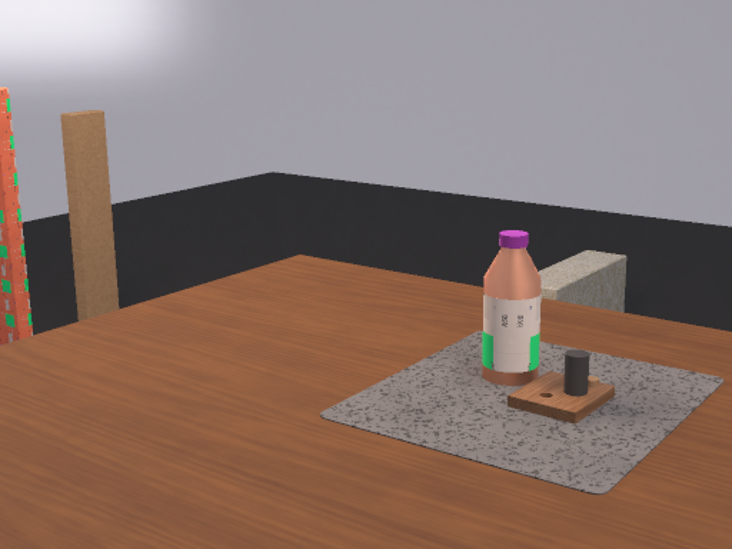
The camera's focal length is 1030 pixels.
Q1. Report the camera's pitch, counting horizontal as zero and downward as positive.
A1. 15 degrees.

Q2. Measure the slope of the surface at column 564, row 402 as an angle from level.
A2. 3 degrees.

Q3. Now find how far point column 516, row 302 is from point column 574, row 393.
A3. 11 centimeters.

